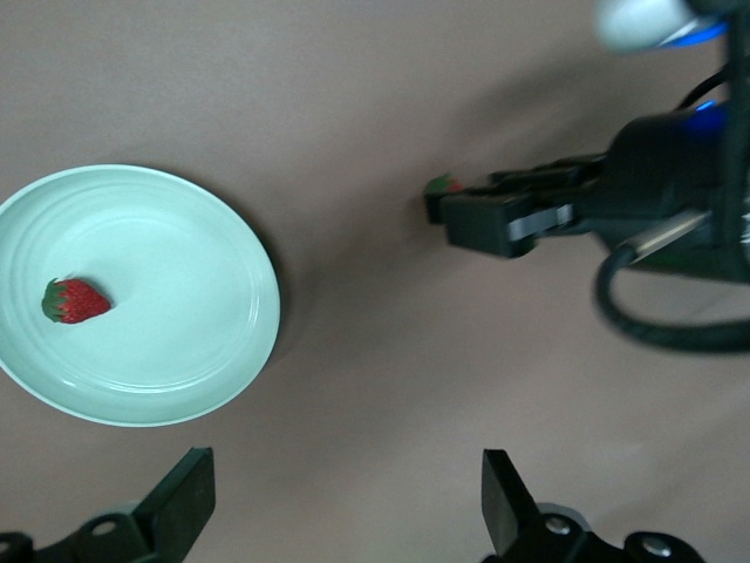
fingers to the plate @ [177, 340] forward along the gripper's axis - 18.7 centimetres.
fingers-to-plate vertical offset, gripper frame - Up 0.4 centimetres.
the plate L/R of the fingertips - Left.
